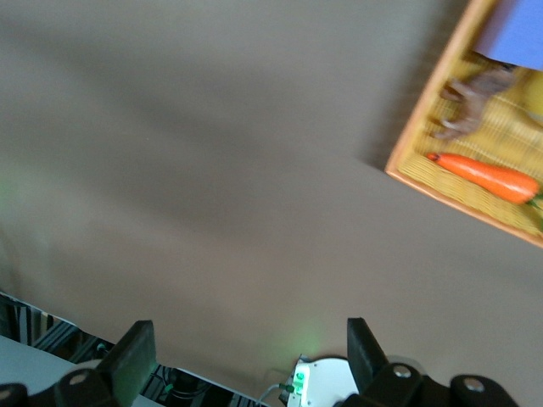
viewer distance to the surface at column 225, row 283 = 66.1 cm
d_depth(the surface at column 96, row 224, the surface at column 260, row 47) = 20.2 cm
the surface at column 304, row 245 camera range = 58.6 cm
